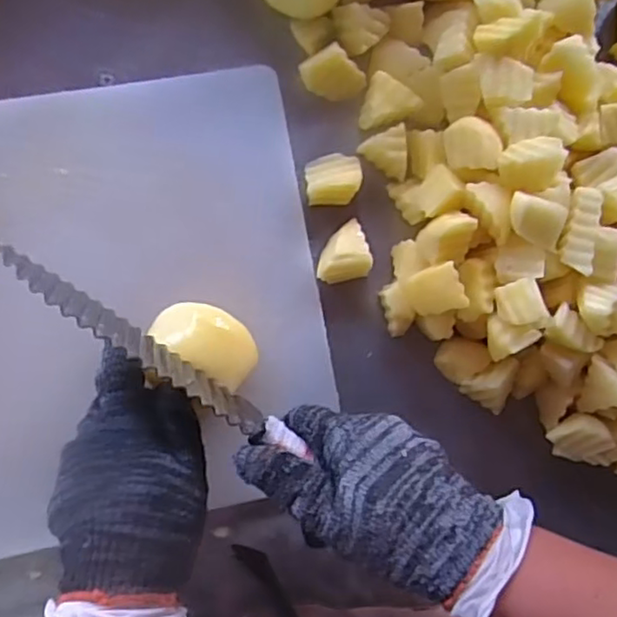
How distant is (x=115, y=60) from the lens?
39.2 cm

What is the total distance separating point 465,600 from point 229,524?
15.9 cm

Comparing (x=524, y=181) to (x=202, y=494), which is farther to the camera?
(x=524, y=181)

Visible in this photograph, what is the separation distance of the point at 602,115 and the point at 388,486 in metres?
0.26

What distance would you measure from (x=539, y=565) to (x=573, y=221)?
190 mm

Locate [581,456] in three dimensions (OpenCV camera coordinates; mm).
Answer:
(172, 93, 407)

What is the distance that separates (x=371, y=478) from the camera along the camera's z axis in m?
0.29

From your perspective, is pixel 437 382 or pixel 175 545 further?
pixel 437 382

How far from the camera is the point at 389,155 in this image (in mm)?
386

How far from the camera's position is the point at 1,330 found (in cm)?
37.4

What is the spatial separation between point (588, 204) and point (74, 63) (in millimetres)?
314

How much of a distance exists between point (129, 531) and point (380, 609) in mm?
178

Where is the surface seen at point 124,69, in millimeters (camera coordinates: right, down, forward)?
(-111, -145, 392)

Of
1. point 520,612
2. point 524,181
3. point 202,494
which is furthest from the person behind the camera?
point 524,181

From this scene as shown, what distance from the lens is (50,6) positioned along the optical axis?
38.3 cm

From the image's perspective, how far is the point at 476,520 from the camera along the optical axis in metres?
0.30

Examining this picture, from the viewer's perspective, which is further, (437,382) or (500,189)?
(437,382)

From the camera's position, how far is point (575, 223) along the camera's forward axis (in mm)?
370

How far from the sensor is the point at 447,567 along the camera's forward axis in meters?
0.28

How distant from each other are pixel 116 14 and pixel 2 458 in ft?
0.89

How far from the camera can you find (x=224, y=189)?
38.3 cm

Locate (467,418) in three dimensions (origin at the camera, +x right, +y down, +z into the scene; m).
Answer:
(0.104, 0.071, 0.421)

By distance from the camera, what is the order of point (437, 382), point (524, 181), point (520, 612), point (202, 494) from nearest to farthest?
point (520, 612) → point (202, 494) → point (524, 181) → point (437, 382)
